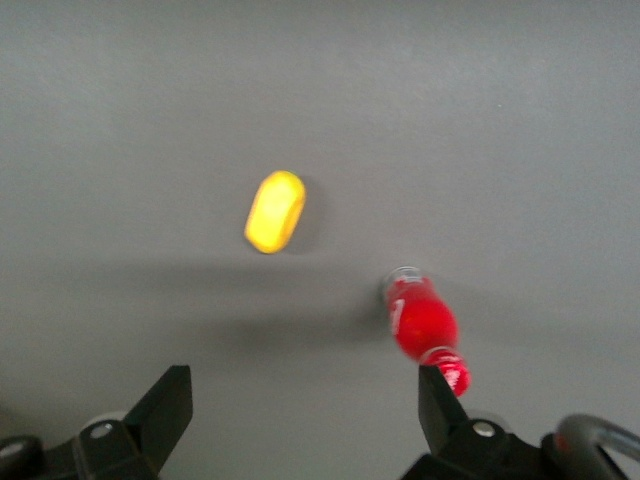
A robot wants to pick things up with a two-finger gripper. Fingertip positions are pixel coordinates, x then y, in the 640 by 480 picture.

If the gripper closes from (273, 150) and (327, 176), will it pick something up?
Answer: No

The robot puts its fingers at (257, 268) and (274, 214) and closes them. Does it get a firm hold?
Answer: No

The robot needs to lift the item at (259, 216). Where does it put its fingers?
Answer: [[249, 199], [307, 222]]

